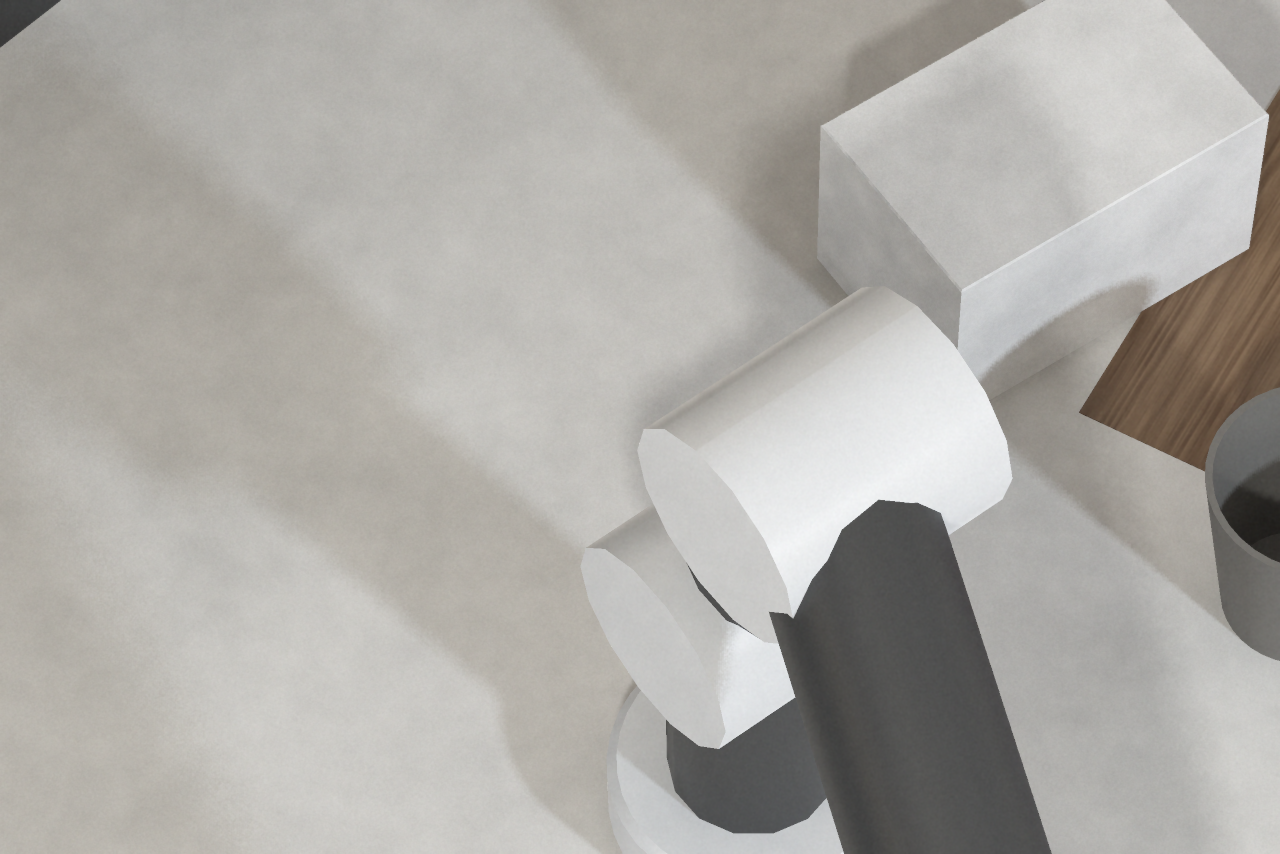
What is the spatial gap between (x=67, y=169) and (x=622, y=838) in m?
0.411

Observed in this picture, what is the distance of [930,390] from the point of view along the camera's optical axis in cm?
178.5

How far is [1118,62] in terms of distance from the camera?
7.079ft

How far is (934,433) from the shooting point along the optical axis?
70.22 inches

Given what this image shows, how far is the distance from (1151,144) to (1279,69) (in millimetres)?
163

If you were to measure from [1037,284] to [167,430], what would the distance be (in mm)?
367

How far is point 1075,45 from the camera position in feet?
7.095

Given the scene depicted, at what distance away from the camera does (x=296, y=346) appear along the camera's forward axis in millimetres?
2209

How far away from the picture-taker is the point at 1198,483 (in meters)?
2.168

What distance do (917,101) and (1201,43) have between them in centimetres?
12.1

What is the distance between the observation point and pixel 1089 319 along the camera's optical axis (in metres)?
2.187

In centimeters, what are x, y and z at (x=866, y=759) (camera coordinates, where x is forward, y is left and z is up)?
(175.5, -7.6, -11.1)

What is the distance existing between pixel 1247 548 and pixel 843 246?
244 millimetres

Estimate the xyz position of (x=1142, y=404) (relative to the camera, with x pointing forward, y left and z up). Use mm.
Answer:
(2187, -209, 9)

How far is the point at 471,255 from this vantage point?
2232 mm

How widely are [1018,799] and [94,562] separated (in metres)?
0.535

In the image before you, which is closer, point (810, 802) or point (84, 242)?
point (810, 802)

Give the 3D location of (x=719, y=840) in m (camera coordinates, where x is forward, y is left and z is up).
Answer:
(2.045, -0.031, -0.161)

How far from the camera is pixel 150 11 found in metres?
2.302
